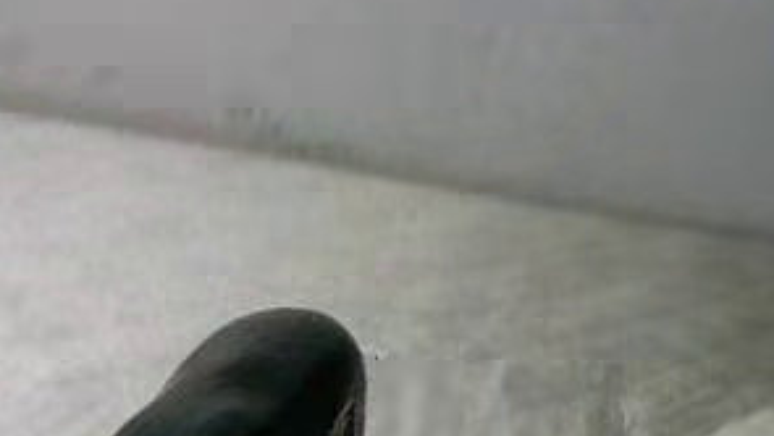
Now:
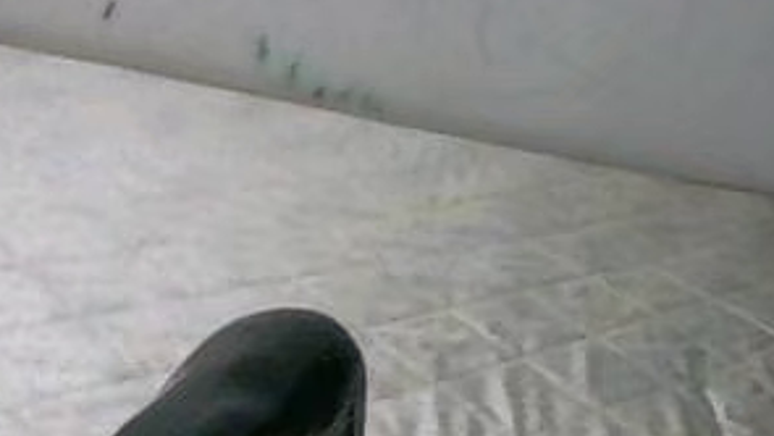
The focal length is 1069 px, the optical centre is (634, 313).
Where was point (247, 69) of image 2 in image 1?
[231, 127]
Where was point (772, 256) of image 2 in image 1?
[710, 285]
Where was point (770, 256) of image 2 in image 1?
[707, 285]
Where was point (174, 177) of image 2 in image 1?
[144, 220]
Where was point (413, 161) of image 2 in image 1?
[373, 206]
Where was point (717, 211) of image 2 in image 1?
[663, 247]
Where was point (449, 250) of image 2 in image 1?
[393, 281]
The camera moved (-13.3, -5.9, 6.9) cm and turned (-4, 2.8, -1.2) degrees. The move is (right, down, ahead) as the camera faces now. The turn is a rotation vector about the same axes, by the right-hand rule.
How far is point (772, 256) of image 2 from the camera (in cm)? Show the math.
Same point in image 1: (710, 285)
Lens distortion: small
With the camera's turn undone = (710, 285) rotated by (4, -2.8, 1.2) degrees = (659, 211)
Shift in x = 659 − 772 = -113 px
Pixels from centre = 659 − 634 = 25 px
Depth = (focal length × move right − pixels from centre × move ahead) / shift = (1069 × (-13.3) − 25 × 6.9) / (-113) = (-14217.7 − 172.5) / (-113) = -14390.2 / (-113) = 127.3 cm
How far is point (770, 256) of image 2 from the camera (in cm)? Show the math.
Same point in image 1: (707, 285)
Lens distortion: small
With the camera's turn undone = (707, 285) rotated by (4, -2.8, 1.2) degrees = (656, 211)
Shift in x = 656 − 770 = -114 px
Pixels from centre = 656 − 634 = 22 px
Depth = (focal length × move right − pixels from centre × move ahead) / shift = (1069 × (-13.3) − 22 × 6.9) / (-114) = (-14217.7 − 151.8) / (-114) = -14369.5 / (-114) = 126.0 cm
